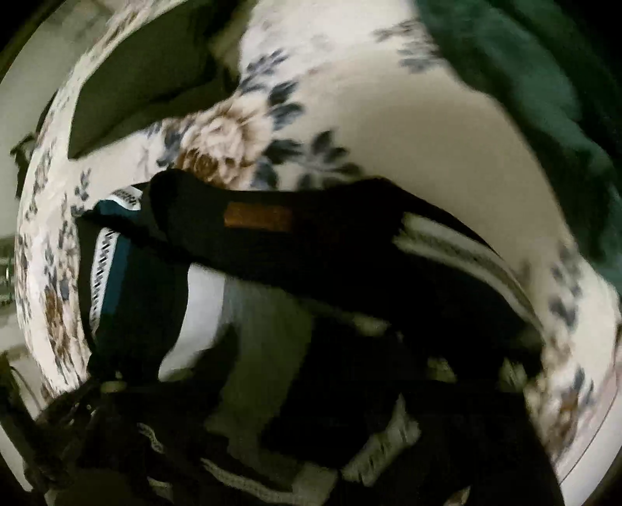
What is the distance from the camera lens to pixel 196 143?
0.689 ft

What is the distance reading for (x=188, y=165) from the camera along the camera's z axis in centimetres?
21.1

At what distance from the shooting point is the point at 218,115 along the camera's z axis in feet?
0.676

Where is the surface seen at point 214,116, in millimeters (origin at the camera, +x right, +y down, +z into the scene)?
(-105, -152, 207)

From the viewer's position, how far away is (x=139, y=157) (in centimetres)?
22.7

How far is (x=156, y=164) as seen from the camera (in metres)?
0.221

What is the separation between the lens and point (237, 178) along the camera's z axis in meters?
0.196

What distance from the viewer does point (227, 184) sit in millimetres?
199

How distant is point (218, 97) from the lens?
209 millimetres

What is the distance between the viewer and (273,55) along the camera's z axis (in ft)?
0.635
